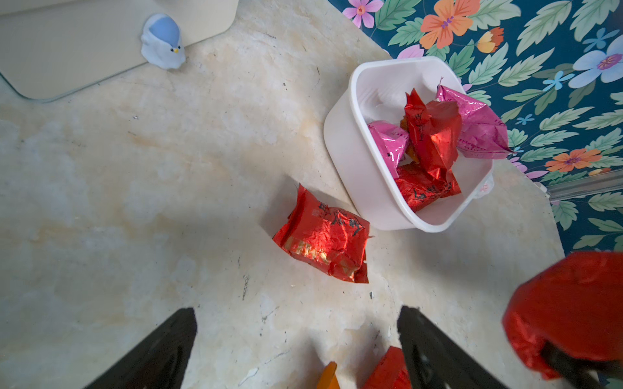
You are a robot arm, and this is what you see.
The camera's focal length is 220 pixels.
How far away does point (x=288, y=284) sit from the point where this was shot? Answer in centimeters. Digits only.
18.4
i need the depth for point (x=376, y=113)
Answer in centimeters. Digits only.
30.3
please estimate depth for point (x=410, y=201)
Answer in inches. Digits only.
8.8
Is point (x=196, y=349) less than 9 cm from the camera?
No
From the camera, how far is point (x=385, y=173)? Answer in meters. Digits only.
0.179
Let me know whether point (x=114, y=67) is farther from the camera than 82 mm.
Yes
